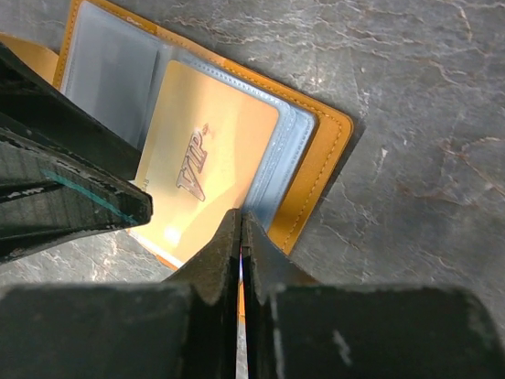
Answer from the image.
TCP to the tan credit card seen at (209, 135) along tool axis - 29 millimeters
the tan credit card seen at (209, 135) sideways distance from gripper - 13 millimeters left
